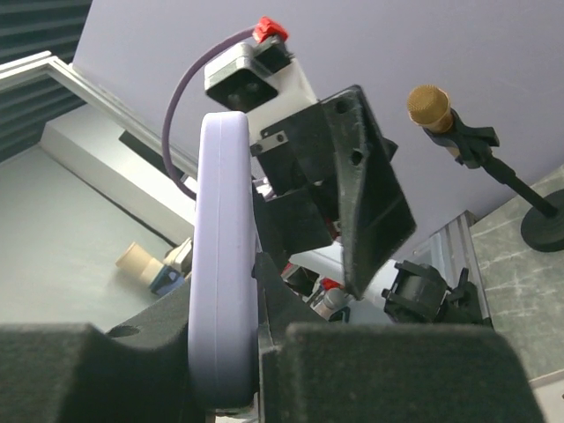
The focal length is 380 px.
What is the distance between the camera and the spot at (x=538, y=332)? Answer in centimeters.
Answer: Approx. 50.8 centimeters.
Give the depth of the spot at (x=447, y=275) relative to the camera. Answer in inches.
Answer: Approx. 28.6 inches.
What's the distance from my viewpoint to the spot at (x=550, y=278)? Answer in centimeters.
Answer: Approx. 54.5 centimeters.
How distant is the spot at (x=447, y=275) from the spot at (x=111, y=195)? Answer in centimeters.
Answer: Approx. 327.2 centimeters.
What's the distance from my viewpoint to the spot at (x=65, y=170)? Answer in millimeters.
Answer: Approx. 3238 millimeters.
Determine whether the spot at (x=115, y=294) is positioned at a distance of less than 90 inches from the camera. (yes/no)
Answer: No.
